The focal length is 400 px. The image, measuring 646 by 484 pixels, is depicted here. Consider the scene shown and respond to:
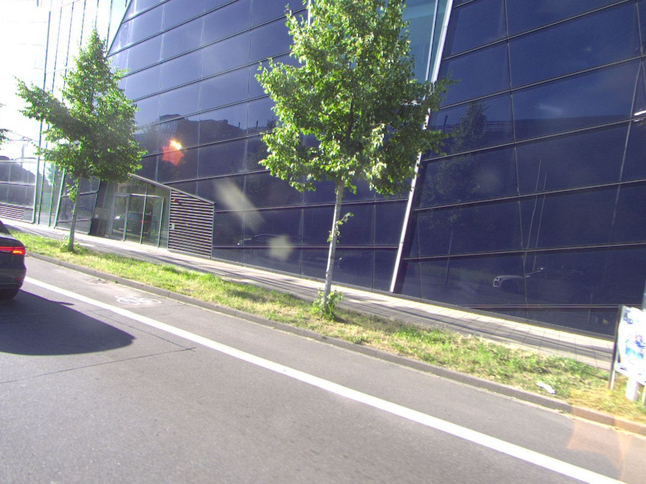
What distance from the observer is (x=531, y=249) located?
32.5 ft

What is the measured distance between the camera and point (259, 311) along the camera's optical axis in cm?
776

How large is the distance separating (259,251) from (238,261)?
3.62 ft

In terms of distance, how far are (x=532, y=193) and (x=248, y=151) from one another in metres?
9.80

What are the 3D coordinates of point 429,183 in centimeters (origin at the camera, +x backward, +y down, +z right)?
(-1143, -160, 306)

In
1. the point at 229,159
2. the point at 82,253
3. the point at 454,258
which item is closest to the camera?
the point at 454,258

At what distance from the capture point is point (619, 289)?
29.2ft

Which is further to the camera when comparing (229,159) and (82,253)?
(229,159)

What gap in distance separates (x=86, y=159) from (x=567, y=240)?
13817 mm

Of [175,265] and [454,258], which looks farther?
[175,265]

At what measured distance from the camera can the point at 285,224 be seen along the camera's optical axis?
14116 millimetres

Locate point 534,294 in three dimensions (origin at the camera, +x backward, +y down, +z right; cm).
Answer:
(-982, 126, 527)

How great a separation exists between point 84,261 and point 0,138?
11.6 m

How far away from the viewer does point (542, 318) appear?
382 inches

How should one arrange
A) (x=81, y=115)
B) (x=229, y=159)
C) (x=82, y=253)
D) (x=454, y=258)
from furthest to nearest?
(x=229, y=159) → (x=82, y=253) → (x=81, y=115) → (x=454, y=258)

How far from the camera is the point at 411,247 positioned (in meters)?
11.6

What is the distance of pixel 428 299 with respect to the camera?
11198 mm

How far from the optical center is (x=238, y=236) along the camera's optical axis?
1533cm

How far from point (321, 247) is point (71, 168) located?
8.22 meters

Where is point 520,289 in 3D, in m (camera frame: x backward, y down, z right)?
(-10.01, 1.16, 4.99)

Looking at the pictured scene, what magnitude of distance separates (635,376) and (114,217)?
21539 mm

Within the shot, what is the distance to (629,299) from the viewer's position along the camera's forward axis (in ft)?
28.9

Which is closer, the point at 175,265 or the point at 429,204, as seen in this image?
the point at 429,204
